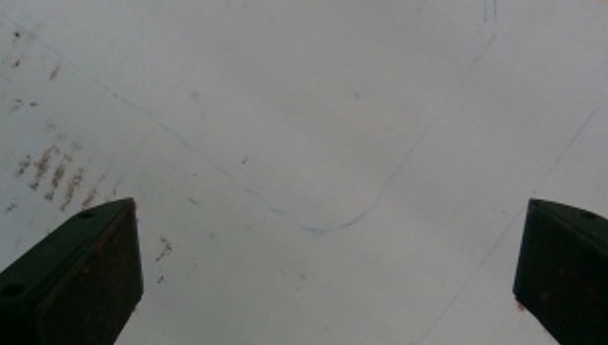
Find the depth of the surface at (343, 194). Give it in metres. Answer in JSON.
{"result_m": 0.244}
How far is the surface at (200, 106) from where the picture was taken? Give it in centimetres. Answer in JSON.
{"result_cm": 24.5}
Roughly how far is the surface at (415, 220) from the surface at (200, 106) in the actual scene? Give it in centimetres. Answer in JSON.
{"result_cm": 13.6}
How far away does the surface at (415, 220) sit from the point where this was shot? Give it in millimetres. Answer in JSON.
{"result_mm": 243}
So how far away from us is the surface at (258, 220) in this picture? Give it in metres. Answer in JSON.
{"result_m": 0.246}
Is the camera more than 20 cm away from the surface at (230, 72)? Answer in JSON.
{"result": true}
